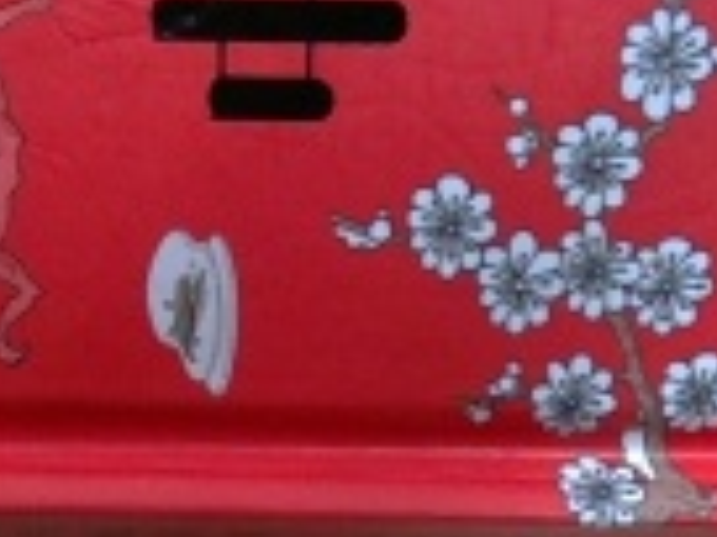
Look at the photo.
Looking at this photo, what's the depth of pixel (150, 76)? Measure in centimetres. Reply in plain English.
The camera is separated from pixel (150, 76) by 8.5 cm.
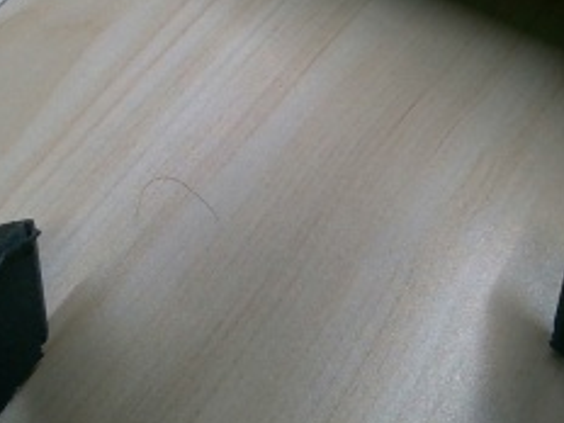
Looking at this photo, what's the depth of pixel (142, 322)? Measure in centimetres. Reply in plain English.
The camera is separated from pixel (142, 322) by 9.7 cm.
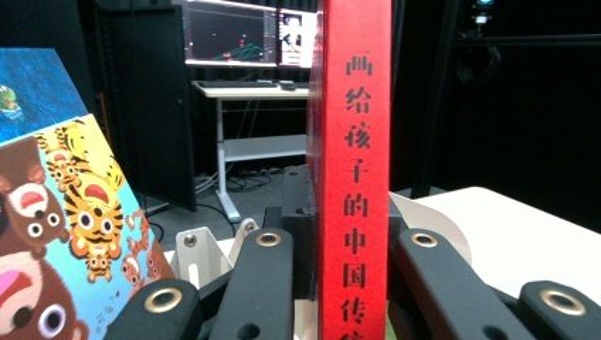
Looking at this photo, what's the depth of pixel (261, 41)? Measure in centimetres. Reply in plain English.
The camera is separated from pixel (261, 41) by 195.1 cm.
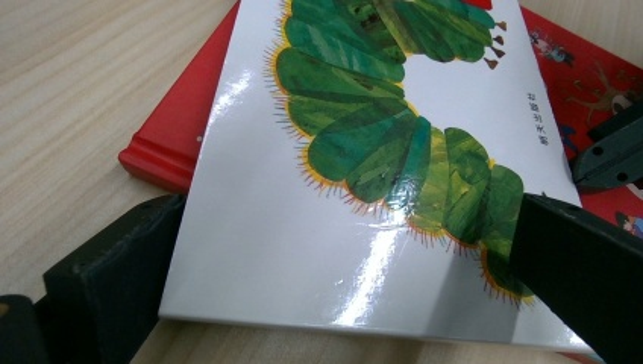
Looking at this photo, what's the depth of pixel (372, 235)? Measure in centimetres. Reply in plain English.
The camera is separated from pixel (372, 235) by 8.2 cm.
